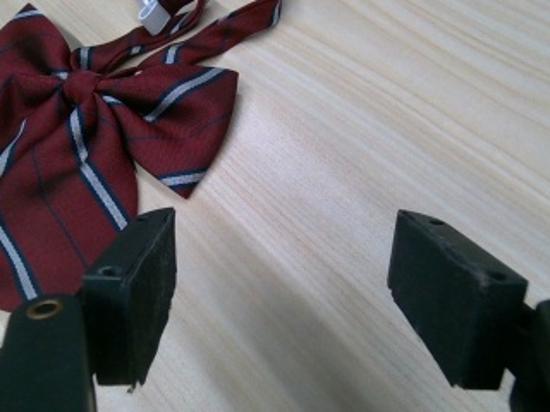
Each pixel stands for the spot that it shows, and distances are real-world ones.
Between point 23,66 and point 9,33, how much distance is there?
1.9 centimetres

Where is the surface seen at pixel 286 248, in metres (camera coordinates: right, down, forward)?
(0.004, 0.015, 0.138)

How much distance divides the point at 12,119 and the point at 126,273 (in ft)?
0.44

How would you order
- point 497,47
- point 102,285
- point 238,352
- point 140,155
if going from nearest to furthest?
point 102,285 < point 238,352 < point 140,155 < point 497,47

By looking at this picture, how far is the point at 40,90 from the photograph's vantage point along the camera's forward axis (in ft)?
0.51

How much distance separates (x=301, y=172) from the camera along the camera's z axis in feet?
0.49

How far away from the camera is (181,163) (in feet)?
0.48

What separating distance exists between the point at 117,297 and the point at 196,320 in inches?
2.81

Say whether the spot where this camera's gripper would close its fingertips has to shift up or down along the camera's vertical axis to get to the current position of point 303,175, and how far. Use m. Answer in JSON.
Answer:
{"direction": "up", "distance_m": 0.018}

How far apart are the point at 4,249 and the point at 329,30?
0.17 meters

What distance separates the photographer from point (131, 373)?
2.59 inches

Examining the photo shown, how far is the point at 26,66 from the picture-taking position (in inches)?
6.59

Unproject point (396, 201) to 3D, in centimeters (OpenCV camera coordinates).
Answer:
(4.5, -0.2, 14.4)

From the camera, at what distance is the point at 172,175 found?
0.474 feet

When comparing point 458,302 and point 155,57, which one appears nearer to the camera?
point 458,302

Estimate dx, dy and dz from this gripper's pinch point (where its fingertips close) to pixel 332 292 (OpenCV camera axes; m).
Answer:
(0.019, 0.024, 0.019)

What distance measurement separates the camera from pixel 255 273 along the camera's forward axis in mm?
135

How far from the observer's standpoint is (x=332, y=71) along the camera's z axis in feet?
0.55

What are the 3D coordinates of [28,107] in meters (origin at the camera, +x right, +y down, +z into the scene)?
(-0.110, -0.044, 0.157)

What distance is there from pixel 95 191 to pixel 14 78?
0.224ft

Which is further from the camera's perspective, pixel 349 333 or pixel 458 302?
pixel 349 333

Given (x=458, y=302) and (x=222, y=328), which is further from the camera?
(x=222, y=328)

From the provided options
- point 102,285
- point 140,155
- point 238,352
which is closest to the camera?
point 102,285

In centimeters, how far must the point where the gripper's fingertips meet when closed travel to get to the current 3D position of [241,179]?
4.3

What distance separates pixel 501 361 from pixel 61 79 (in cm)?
17.8

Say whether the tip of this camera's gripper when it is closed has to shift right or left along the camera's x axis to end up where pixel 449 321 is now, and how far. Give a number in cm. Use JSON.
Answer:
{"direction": "right", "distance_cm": 3.4}

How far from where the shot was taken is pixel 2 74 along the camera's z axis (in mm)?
166
